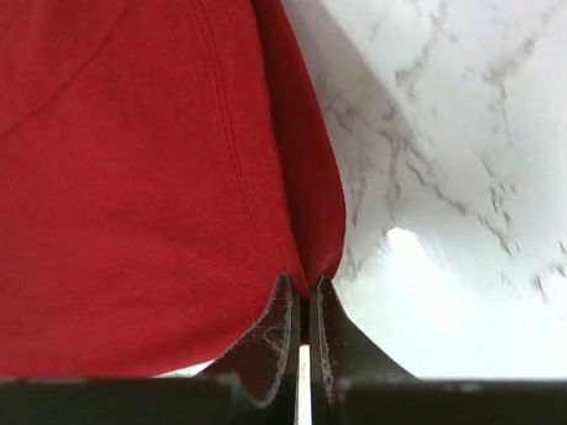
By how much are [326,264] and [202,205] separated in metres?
0.054

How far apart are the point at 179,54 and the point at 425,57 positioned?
3.37 inches

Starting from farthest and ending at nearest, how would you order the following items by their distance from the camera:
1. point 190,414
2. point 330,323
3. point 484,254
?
point 484,254
point 330,323
point 190,414

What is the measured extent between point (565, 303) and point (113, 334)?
0.643 feet

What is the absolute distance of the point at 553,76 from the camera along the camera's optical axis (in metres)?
0.129

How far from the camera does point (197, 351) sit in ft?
0.718

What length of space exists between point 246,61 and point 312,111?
0.028m

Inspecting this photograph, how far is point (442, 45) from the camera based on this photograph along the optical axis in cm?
14.1

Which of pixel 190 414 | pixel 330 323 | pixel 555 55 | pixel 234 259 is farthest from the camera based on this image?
pixel 234 259

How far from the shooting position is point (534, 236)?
14.6 cm

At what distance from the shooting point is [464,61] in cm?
13.9

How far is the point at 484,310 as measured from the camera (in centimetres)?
16.2

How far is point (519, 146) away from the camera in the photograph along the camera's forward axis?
14.0 centimetres

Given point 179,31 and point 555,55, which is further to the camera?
point 179,31

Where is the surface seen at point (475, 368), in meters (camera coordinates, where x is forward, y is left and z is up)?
(0.172, -0.070, -0.057)

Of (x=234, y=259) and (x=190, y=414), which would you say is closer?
(x=190, y=414)

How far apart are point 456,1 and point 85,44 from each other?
5.28 inches

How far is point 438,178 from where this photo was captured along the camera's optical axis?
0.154m

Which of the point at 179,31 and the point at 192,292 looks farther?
the point at 192,292

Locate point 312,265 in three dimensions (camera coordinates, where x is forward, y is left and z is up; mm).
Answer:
(171, -10, -19)

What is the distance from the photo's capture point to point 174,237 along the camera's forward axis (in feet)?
0.657

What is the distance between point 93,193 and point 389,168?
127 mm

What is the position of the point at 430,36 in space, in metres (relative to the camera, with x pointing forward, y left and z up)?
(0.141, -0.044, 0.052)
